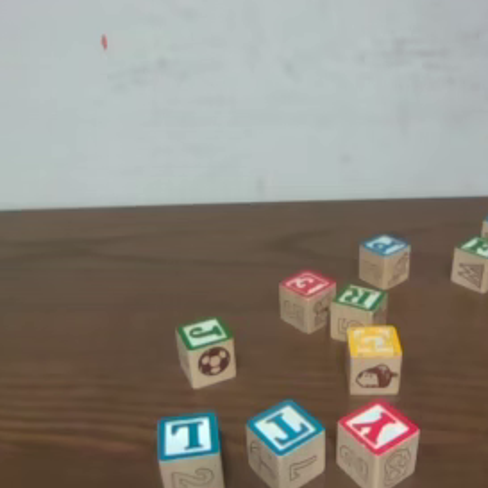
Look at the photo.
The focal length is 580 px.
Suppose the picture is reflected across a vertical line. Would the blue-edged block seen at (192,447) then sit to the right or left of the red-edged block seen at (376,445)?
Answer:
Right
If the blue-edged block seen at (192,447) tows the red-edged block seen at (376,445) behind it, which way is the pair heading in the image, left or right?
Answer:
Left
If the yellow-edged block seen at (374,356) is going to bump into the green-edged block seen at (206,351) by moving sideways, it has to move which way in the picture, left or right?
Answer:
Left
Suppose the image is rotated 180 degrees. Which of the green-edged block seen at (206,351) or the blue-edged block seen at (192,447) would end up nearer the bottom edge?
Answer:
The green-edged block
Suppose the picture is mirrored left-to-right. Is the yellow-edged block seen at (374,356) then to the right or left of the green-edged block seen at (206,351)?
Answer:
Left
